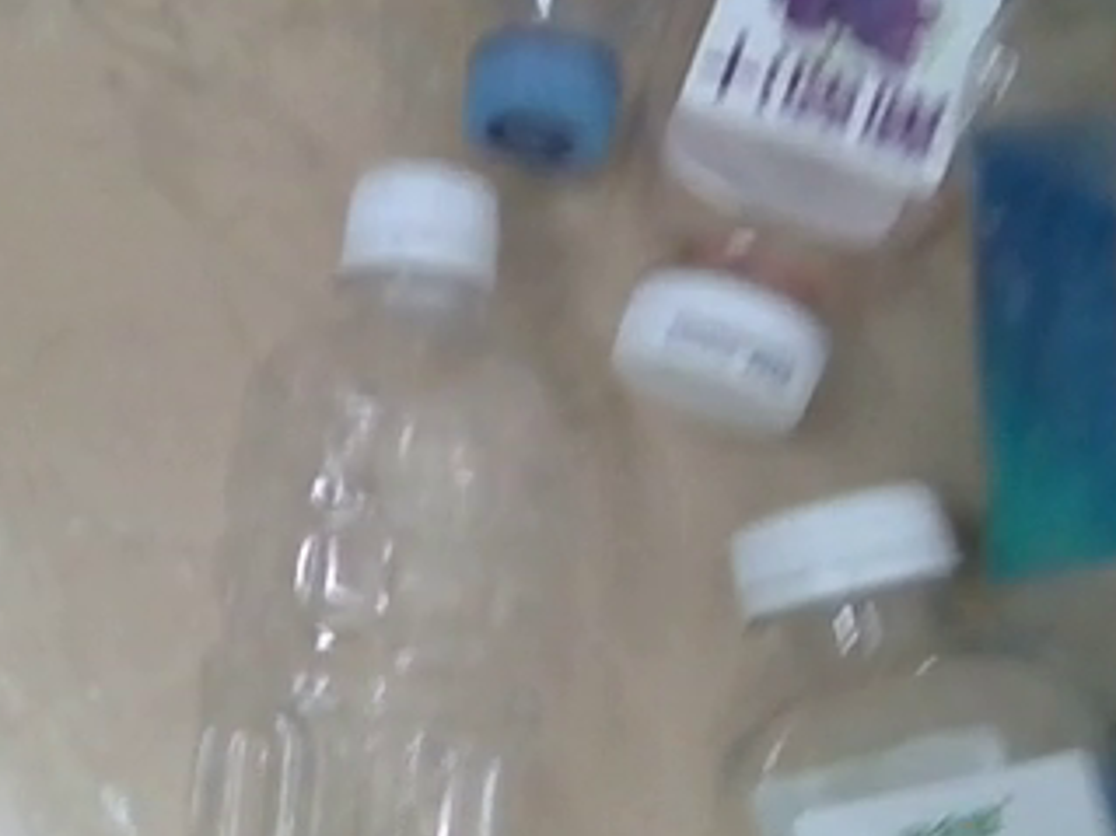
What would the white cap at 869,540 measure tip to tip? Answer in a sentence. I'd put the white cap at 869,540 at 4.0 cm.
